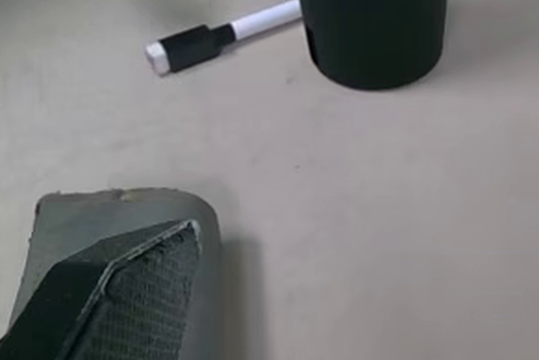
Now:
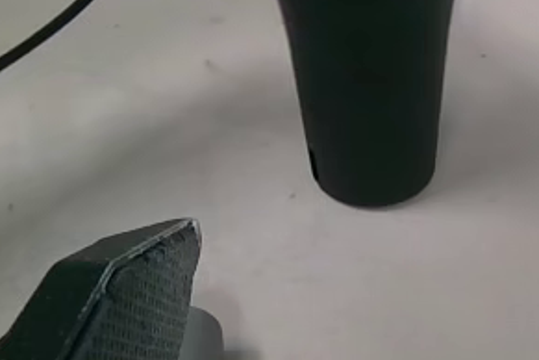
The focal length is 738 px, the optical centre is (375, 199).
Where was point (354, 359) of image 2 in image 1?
[361, 247]
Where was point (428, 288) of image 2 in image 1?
[439, 172]
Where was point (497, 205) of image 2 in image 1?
[511, 85]
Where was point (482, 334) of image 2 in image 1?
[498, 219]
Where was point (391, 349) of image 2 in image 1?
[401, 236]
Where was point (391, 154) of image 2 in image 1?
[396, 29]
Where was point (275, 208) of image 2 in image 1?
[271, 93]
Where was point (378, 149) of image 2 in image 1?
[382, 23]
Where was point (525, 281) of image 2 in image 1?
out of view
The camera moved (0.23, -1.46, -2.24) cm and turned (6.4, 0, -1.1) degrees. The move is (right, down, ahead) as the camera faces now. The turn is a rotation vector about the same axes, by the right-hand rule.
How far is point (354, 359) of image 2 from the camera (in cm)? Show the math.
Match in image 1: (361, 247)
Lens distortion: small
Corrected for the turn = (361, 247) rotated by (-6.4, 0, 1.1) degrees = (359, 330)
Shift in y = 330 − 359 = -29 px
Pixels from centre = 330 − 199 = 131 px
Depth = (focal length × move down − pixels from centre × move ahead) ÷ shift = (738 × (-1.46) − 131 × (-2.24)) ÷ (-29) = (-1077.48 − (-293.44)) ÷ (-29) = -784.04 ÷ (-29) = 27.0 cm
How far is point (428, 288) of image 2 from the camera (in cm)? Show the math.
Match in image 1: (439, 172)
Lens distortion: small
Corrected for the turn = (439, 172) rotated by (-6.4, 0, 1.1) degrees = (439, 256)
Shift in y = 256 − 288 = -32 px
Pixels from centre = 256 − 199 = 57 px
Depth = (focal length × move down − pixels from centre × move ahead) ÷ shift = (738 × (-1.46) − 57 × (-2.24)) ÷ (-32) = (-1077.48 − (-127.68)) ÷ (-32) = -949.8 ÷ (-32) = 29.7 cm
